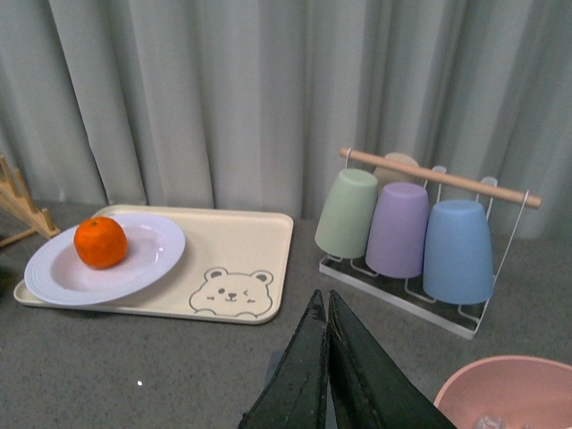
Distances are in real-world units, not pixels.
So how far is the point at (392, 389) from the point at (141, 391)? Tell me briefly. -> About 39.2 cm, straight-line.
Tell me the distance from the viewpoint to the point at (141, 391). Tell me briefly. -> Around 37.9 cm.
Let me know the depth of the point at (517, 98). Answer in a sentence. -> The camera is 56.9 cm from the point at (517, 98).
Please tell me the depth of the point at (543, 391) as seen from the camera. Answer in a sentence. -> It's 29.3 cm away.
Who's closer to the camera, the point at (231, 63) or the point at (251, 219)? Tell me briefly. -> The point at (231, 63), by the look of it.
